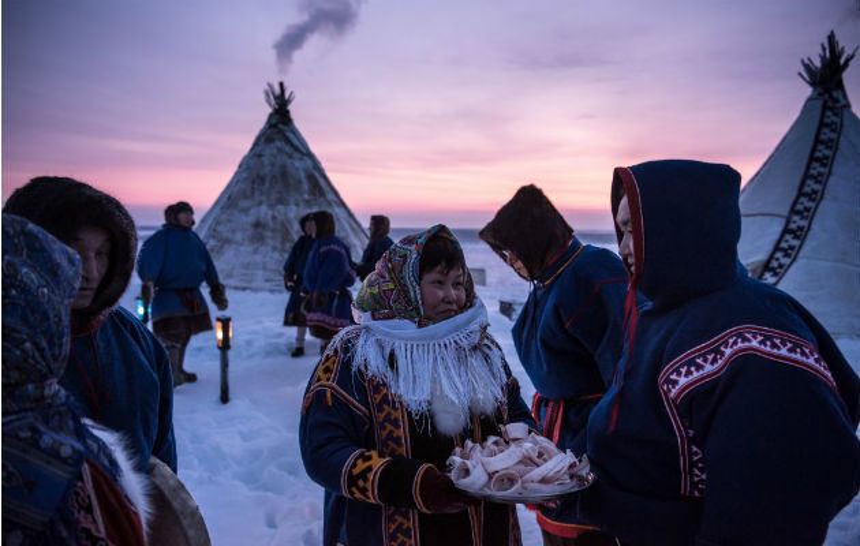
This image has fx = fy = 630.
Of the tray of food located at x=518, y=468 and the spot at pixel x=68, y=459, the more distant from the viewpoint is the tray of food located at x=518, y=468.
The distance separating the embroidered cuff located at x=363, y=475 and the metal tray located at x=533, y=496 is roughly 0.44 meters.
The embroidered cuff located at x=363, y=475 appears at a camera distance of 1.67 meters.
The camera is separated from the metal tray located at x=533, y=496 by 1.56 meters.
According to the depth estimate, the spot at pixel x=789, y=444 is 1.29 meters from the camera.
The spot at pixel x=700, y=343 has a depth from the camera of 1.44 meters.
